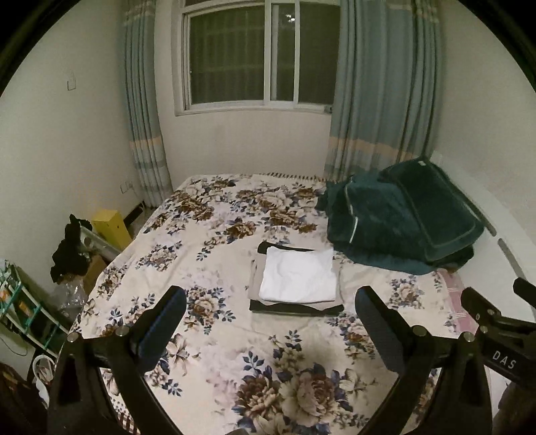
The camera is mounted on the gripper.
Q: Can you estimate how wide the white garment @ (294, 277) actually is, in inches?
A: approx. 8.4 inches
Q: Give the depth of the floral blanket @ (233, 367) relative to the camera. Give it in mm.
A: approx. 490 millimetres
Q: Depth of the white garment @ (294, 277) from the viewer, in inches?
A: approx. 22.6 inches
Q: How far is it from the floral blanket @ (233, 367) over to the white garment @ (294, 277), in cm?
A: approx. 32.9 centimetres
